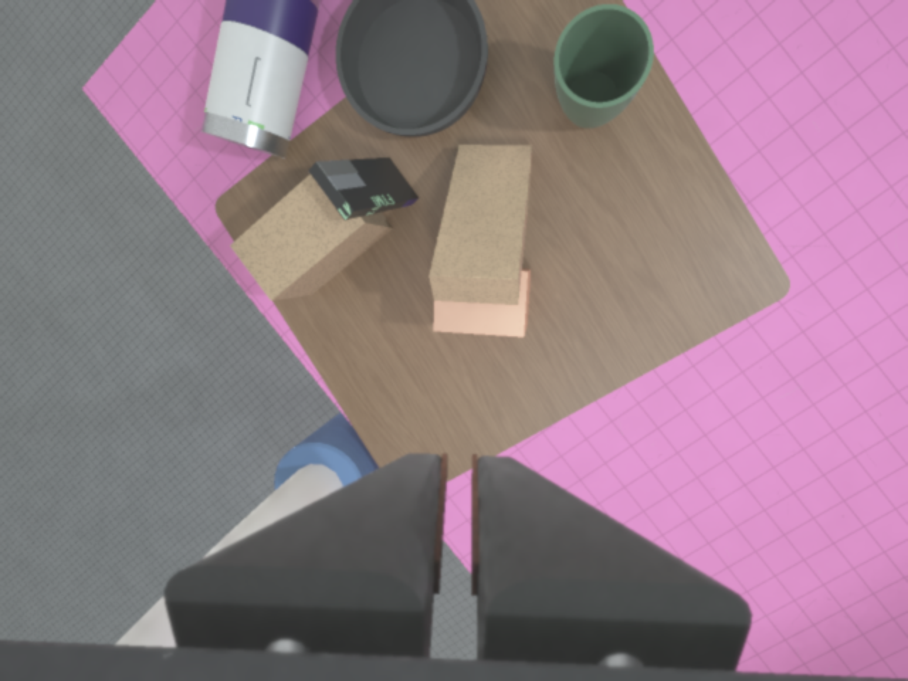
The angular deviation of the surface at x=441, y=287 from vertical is 43 deg.
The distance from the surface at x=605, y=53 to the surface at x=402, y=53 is 16.4 centimeters.
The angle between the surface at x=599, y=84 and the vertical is 90 deg.
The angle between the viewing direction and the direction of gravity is 13 deg.
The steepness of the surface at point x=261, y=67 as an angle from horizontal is 33 deg.
